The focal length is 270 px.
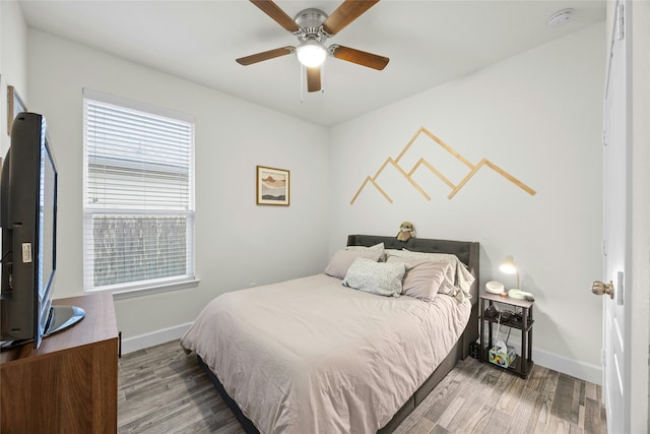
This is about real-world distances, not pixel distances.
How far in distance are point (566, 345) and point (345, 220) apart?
270 cm

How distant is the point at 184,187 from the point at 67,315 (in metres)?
1.99

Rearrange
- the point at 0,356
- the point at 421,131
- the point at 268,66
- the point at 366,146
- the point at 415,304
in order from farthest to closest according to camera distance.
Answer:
the point at 366,146 > the point at 421,131 > the point at 268,66 > the point at 415,304 > the point at 0,356

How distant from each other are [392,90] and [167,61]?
2.36m

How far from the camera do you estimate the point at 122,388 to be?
78.2 inches

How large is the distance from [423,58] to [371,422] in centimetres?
284

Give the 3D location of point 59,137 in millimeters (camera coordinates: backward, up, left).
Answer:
(-2205, 659, 2209)

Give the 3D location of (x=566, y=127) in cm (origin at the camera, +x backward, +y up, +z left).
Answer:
(-218, 74, -199)

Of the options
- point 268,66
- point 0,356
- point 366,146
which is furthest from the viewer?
point 366,146

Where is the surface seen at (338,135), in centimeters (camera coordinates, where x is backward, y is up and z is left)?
(-418, 128, -22)

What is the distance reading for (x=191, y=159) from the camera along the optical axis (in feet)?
9.59

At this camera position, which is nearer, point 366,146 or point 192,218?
point 192,218

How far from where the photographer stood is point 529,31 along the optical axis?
2.11 m

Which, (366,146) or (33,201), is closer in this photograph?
(33,201)

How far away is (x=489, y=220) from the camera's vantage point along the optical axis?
261cm

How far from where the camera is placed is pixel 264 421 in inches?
50.5

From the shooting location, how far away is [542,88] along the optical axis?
7.54 ft

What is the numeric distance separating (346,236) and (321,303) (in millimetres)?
1985

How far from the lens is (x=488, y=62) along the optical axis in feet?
8.37

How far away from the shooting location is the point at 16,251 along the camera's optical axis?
2.58 ft

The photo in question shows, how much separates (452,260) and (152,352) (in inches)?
117

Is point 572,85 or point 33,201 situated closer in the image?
point 33,201

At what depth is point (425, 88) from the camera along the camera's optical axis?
10.0 feet
